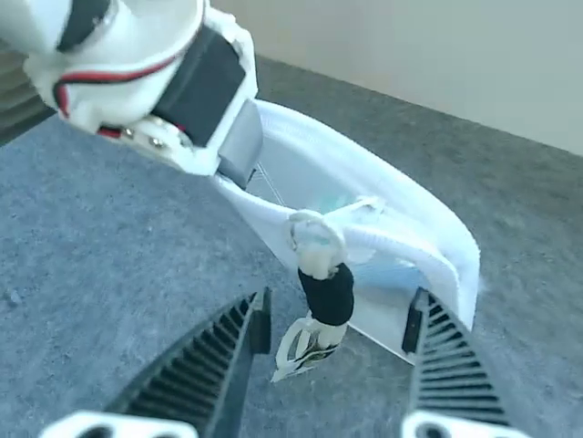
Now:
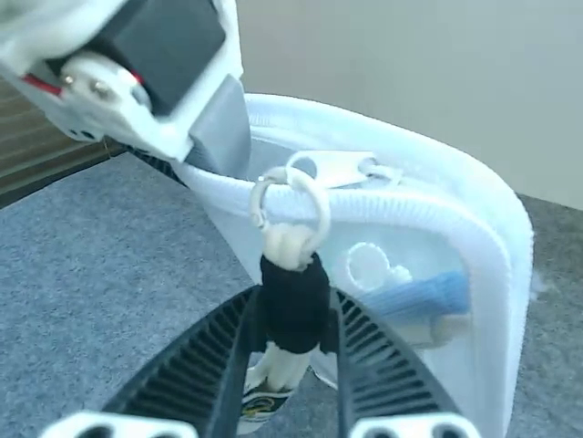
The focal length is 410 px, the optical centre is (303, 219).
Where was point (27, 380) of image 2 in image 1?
[62, 311]
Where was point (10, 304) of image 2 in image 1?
[32, 242]
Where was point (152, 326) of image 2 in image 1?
[166, 261]
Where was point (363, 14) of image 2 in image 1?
out of view
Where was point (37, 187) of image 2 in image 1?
[32, 122]
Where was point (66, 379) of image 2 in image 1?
[97, 309]
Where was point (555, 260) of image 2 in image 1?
[525, 197]
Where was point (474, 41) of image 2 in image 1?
out of view
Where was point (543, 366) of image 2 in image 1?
[501, 292]
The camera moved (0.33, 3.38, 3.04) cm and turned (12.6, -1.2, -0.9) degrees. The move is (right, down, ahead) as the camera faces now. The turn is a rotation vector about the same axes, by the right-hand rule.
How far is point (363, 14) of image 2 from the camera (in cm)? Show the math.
In image 1: out of view, so can't triangulate
Depth: about 47.9 cm
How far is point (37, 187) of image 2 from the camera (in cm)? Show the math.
In image 1: (32, 122)
Lens distortion: small
Without the rotation = (32, 122) rotated by (-12.6, 1.2, 0.9) degrees = (52, 211)
Parallax in y = 211 - 187 = 24 px
Pixels from centre = 211 - 219 = -8 px
Depth = (focal length * move down - pixels from centre * move ahead) / parallax = (410 * 3.38 - (-8) * 3.04) / 24 = (1385.8 - (-24.32)) / 24 = 1410.12 / 24 = 58.8 cm
